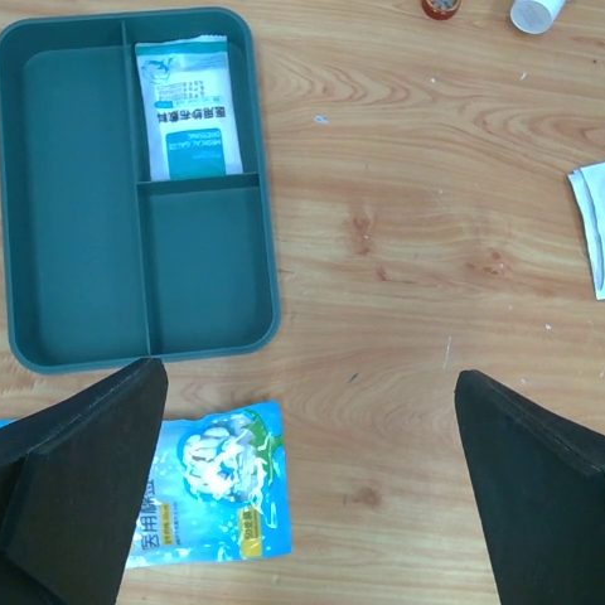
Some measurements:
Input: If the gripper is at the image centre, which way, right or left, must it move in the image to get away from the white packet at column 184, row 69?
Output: Right.
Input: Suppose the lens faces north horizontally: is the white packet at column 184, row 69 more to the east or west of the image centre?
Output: West.
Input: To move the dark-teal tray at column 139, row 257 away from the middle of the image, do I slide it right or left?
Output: Left.
